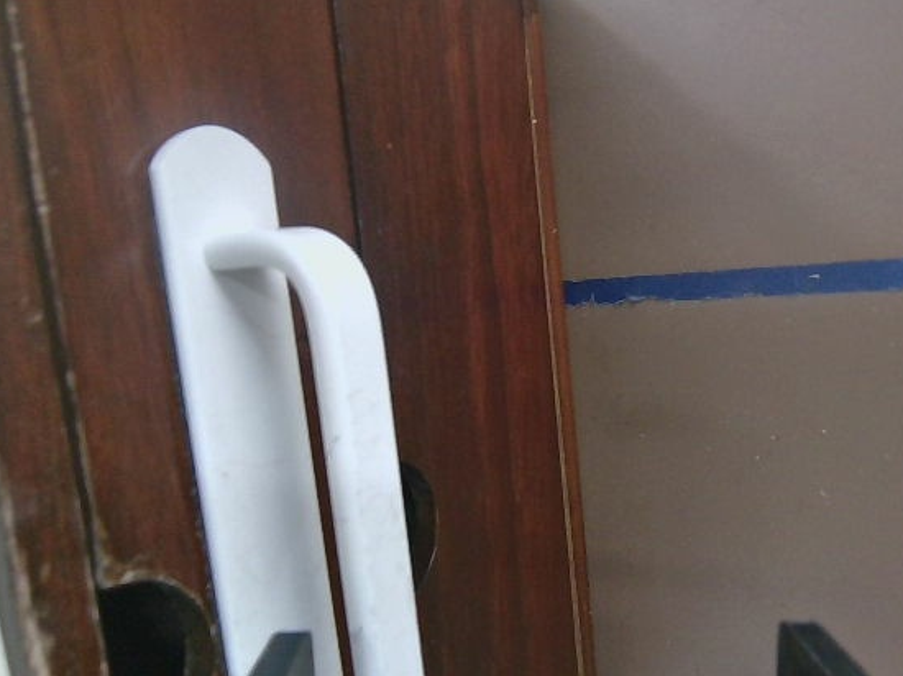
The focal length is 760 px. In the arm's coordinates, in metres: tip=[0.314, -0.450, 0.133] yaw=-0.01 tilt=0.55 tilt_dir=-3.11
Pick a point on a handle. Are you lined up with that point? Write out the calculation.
Handle: at (230, 264)
Going straight down, the gripper lands at: (714, 483)
Error right in the picture ≈ -0.047 m
Error up in the picture ≈ 0.081 m
Picture right, in the arm's axes = (cos(yaw), sin(yaw)) = (cos(-0.01), sin(-0.01)) = (1.000, -0.010)
Picture up, in the arm's axes = (-sin(yaw), cos(yaw)) = (0.010, 1.000)
Move = error right × picture right + error up × picture up = -0.047 × (1.000, -0.010) + 0.081 × (0.010, 1.000) = (-0.046, 0.081) m
Target = tip + move = (0.314, -0.450) + (-0.046, 0.081) = (0.268, -0.369) m
Distance to move = √((-0.046)² + 0.081²) = 0.093 m
Lined up (within 0.02 m)? 0.093 ≥ 0.02, so no
